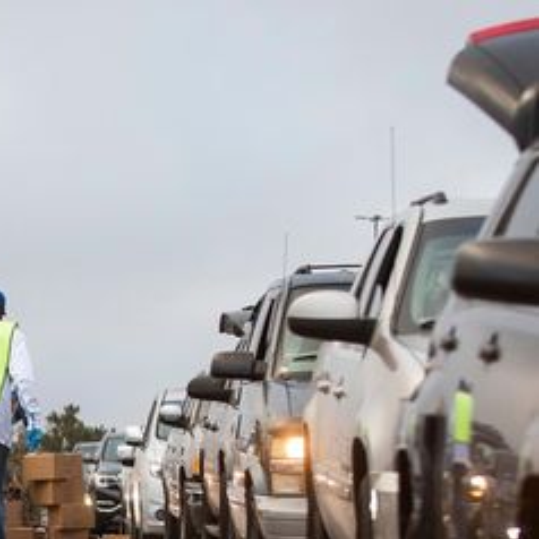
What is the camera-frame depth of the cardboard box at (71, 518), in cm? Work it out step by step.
Edge pixels: (47, 516), (94, 516)
Physical span across the line of sight ≈ 36.0 cm
Apparent span = 94 − 47 = 47 px
Focal length ≈ 3360 px
Depth = focal length × physical span ÷ apparent span = 3360 × 36.0 ÷ 47 = 2573.6 cm
